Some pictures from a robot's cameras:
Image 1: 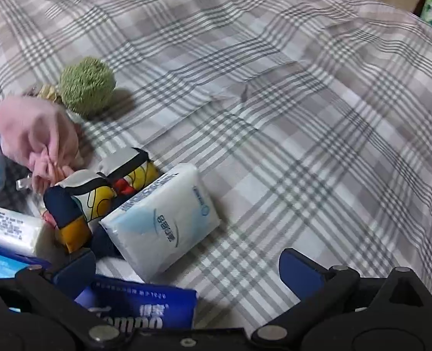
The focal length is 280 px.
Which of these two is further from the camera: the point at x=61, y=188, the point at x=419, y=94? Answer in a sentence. It's the point at x=419, y=94.
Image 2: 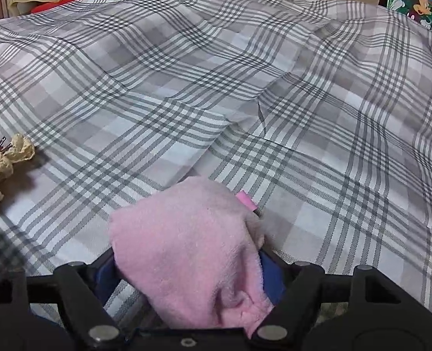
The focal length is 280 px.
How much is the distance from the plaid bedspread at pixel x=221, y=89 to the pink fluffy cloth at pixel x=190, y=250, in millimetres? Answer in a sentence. They're about 243 millimeters apart.
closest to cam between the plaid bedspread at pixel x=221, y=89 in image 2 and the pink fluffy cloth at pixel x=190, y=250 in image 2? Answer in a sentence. The nearer one is the pink fluffy cloth.
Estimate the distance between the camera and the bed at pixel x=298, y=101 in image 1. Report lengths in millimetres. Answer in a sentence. I'd estimate 348 millimeters.
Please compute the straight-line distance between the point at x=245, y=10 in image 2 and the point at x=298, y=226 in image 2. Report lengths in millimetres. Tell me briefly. Around 393 millimeters, point to point.
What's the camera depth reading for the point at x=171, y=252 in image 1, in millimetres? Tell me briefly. Close to 186 millimeters.
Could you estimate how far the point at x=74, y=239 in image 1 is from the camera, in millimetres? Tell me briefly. Depth: 176 millimeters.
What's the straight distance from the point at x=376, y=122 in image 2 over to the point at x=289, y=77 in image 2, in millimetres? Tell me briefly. 138 millimeters or so.
